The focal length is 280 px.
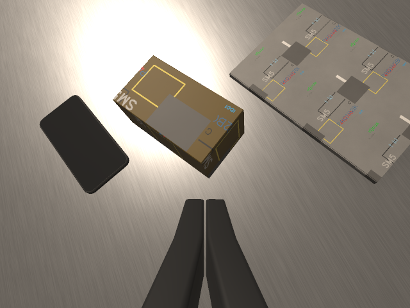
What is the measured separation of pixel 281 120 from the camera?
1.300ft

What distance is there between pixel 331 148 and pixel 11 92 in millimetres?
521

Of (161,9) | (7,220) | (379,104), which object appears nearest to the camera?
(379,104)

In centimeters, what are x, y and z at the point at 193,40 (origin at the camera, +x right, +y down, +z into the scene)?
(-2.0, -18.7, 46.5)

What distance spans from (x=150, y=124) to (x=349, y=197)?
0.860 feet

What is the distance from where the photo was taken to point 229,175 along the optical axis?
14.97 inches

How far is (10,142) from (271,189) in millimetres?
412

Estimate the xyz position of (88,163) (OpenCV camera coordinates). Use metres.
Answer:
(-0.170, 0.014, 0.407)

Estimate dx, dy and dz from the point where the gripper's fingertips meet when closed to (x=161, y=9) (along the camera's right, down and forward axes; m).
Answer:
(-0.078, -0.279, 0.398)

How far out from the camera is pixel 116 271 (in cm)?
36.0

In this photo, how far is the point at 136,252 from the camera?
364 mm

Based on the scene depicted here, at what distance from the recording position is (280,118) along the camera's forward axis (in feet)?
1.304

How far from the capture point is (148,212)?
37.9 centimetres

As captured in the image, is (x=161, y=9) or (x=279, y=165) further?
(x=161, y=9)

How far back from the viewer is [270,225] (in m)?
0.352

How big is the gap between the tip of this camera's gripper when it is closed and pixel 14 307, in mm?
400

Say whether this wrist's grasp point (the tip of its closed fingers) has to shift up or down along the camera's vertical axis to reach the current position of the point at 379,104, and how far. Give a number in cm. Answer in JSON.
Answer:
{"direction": "up", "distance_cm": 8.9}

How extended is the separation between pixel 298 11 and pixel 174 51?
0.680 ft

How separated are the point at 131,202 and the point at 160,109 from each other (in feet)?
0.444

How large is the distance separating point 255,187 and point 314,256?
106 mm

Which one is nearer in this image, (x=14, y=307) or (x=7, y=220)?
(x=14, y=307)

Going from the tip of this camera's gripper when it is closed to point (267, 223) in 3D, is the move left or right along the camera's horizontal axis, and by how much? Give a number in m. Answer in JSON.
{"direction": "right", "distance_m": 0.079}

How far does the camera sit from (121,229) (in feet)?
1.235

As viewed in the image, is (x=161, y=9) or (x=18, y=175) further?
(x=161, y=9)

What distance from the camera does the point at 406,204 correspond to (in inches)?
13.28

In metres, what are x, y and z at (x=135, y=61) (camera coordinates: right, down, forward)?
(-0.116, -0.154, 0.468)

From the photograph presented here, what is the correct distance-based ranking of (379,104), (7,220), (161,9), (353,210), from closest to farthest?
1. (353,210)
2. (379,104)
3. (7,220)
4. (161,9)
